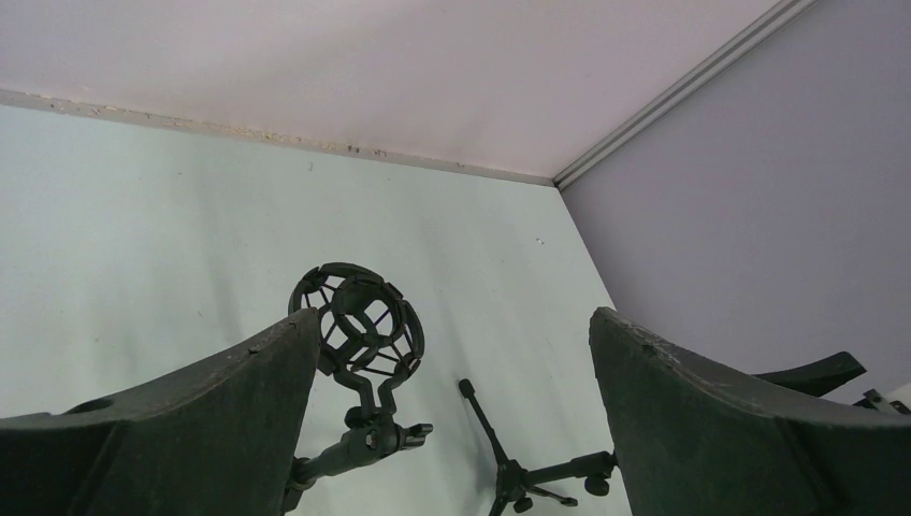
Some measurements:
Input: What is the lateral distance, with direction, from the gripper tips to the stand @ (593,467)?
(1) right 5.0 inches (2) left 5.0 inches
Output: 1
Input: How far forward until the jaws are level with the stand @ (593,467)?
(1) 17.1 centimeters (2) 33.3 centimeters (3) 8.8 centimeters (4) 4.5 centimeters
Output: 4
